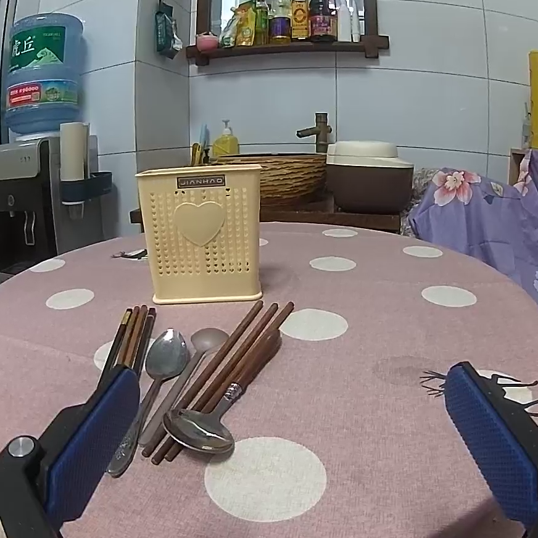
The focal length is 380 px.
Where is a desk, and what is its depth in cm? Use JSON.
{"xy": [352, 490], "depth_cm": 18.4}
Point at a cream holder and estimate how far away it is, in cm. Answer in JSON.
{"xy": [201, 237], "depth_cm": 41.8}
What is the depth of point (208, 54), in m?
1.291
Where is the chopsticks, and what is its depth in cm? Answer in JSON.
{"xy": [133, 339], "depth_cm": 34.1}
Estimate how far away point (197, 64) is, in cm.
136.3
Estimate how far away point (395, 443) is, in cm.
21.9
